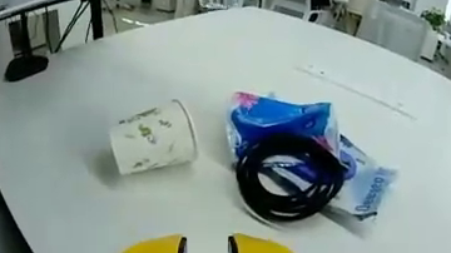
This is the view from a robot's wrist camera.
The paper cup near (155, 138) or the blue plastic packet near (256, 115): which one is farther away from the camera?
the blue plastic packet
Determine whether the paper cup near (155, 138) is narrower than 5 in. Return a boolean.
true
